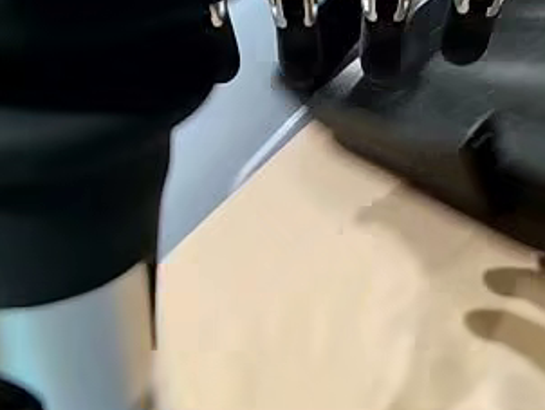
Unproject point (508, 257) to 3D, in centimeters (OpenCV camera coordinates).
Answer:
(10.4, 2.3, 24.2)

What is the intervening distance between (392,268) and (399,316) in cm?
2.7

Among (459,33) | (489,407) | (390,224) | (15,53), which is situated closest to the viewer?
(15,53)

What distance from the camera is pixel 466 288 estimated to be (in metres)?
0.25

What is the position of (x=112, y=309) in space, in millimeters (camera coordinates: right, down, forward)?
(-19, 13, 74)

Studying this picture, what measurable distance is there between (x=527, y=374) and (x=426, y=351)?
1.77 inches

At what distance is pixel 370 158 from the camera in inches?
13.05

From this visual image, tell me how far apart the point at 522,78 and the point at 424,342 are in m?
0.13

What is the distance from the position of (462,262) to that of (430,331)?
35mm

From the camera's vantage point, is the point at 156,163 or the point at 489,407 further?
the point at 489,407

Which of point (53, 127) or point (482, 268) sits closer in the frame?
point (53, 127)

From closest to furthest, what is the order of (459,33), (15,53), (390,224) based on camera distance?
1. (15,53)
2. (459,33)
3. (390,224)

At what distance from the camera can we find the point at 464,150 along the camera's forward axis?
237mm

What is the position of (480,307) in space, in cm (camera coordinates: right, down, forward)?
(9.0, 4.4, 23.9)

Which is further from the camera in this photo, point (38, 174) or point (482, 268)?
point (482, 268)

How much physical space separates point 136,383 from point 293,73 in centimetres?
11.7

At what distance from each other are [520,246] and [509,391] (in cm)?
6.2

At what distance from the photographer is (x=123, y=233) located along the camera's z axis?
0.07 meters

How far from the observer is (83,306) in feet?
0.23

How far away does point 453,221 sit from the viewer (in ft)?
0.89

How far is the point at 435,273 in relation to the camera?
263 mm

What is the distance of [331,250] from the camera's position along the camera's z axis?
31.8 cm

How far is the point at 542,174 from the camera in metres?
0.22
